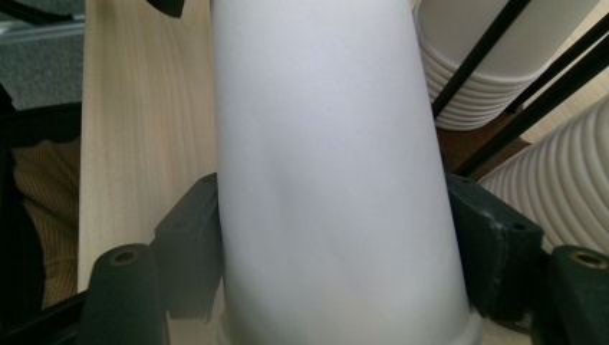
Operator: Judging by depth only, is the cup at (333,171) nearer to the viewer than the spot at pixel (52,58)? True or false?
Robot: true
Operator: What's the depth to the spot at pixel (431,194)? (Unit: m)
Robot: 0.061 metres
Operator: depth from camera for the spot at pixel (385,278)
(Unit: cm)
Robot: 5.3 centimetres
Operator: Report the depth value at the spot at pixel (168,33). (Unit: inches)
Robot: 8.5 inches
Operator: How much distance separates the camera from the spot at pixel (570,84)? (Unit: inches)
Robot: 3.8 inches
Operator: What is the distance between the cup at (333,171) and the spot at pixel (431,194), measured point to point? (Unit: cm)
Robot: 2.1 centimetres
